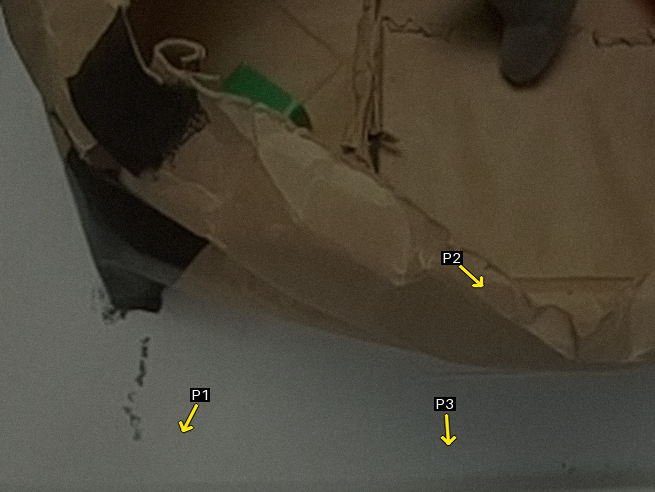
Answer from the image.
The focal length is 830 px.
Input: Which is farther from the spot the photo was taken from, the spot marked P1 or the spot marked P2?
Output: the spot marked P1
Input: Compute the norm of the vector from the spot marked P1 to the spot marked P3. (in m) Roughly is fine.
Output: 0.09 m
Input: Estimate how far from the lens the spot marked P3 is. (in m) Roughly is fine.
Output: 0.27 m
